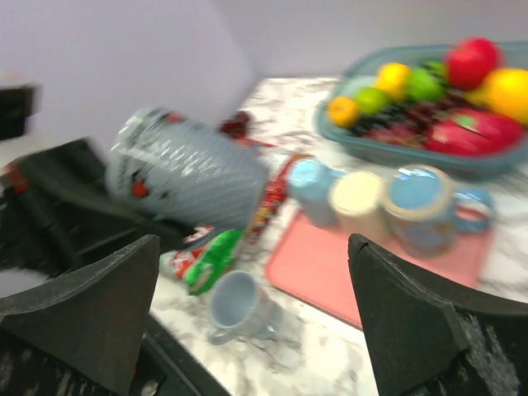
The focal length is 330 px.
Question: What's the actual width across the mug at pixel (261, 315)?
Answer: 0.113 m.

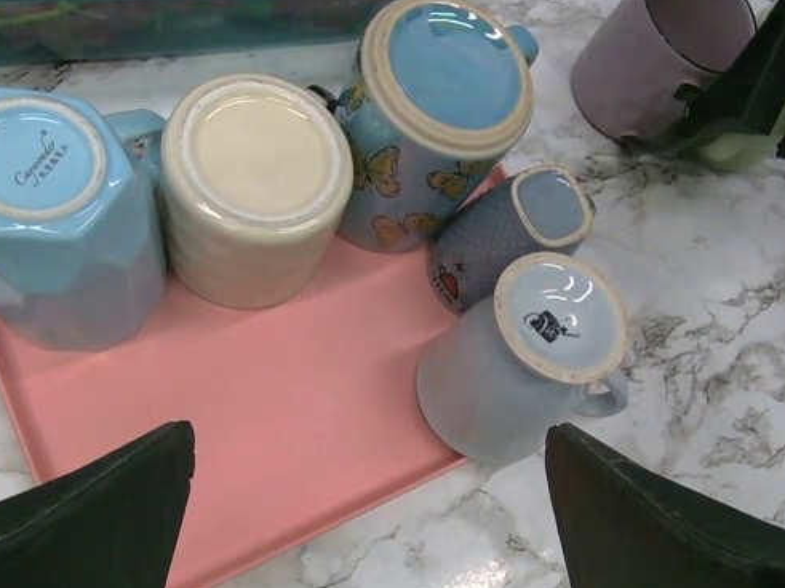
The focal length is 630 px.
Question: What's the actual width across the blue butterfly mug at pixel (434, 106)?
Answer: 0.079 m.

